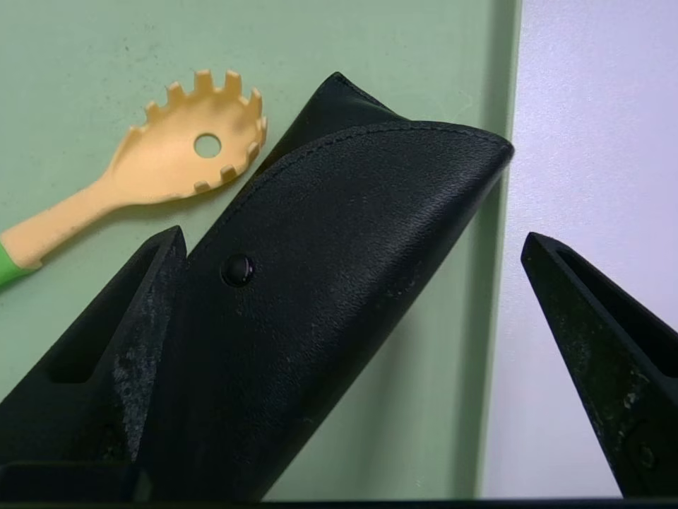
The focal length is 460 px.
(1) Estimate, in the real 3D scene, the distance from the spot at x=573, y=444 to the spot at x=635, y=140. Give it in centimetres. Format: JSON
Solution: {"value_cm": 13}
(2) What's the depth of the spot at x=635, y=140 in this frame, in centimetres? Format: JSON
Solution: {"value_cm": 20}
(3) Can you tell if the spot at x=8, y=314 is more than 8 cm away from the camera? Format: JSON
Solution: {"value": true}
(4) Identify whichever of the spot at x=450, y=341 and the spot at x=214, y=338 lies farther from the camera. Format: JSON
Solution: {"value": "spot at x=450, y=341"}
